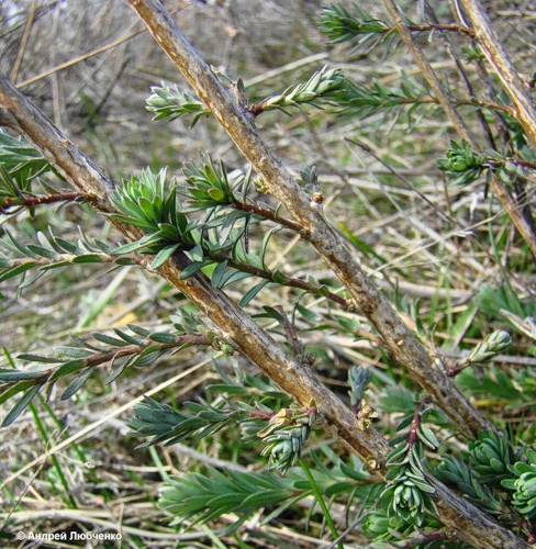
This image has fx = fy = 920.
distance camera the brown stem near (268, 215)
0.234 metres
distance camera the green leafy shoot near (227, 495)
0.284 metres
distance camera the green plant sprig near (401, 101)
0.306 metres
